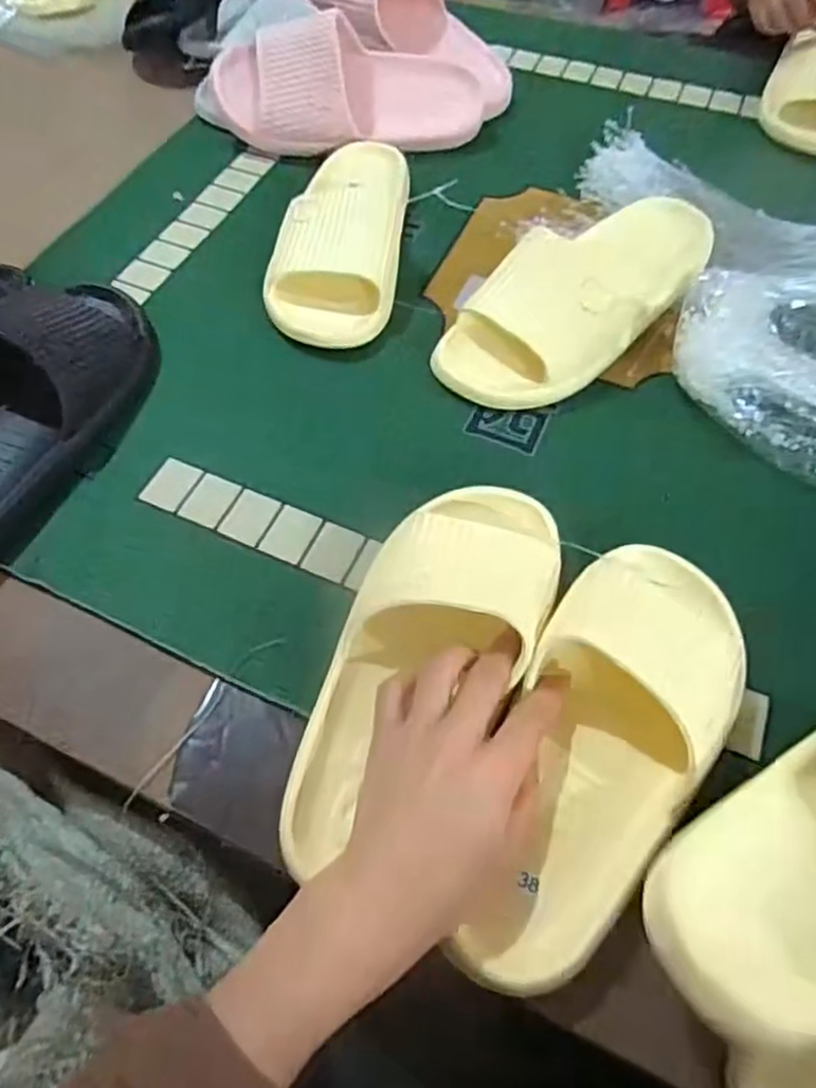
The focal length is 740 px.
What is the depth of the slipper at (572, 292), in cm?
54.9
